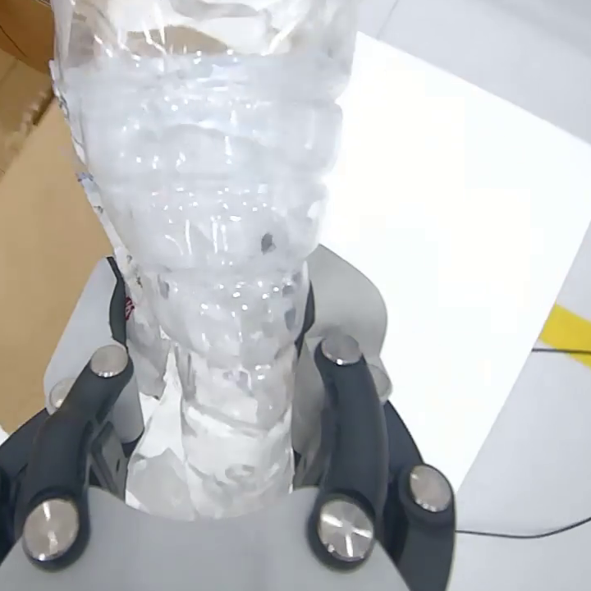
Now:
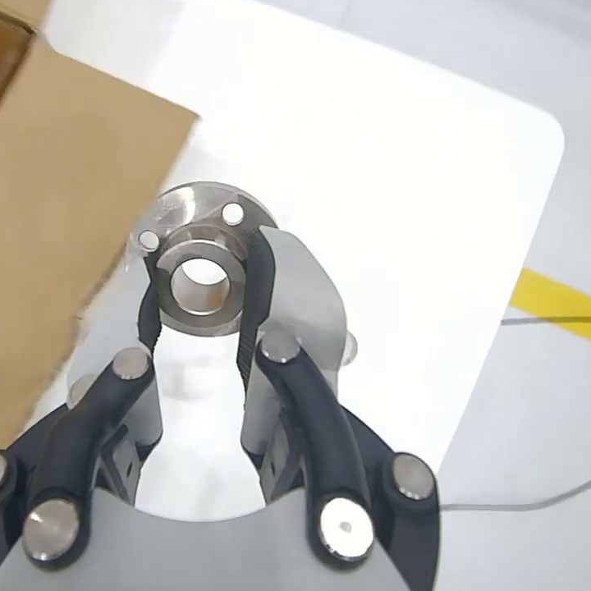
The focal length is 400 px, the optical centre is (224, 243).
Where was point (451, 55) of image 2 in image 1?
[487, 75]
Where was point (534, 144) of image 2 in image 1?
[579, 176]
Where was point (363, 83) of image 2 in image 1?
[409, 100]
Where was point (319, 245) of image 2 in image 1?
[353, 260]
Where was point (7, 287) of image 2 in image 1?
[51, 281]
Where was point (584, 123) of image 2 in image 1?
out of view
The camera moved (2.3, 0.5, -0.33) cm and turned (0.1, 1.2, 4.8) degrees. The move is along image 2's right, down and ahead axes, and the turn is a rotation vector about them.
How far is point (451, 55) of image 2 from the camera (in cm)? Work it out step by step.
In image 1: (487, 75)
Lens distortion: too large to triangulate
Estimated depth ≈ 103.7 cm
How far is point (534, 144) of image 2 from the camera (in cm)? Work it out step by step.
In image 1: (579, 176)
Lens distortion: too large to triangulate
Estimated depth ≈ 37.5 cm
